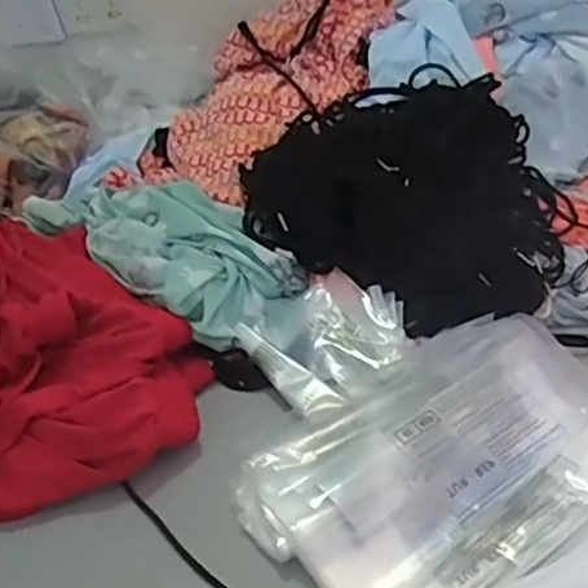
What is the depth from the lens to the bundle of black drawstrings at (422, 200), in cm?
79.4
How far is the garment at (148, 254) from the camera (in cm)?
80.1
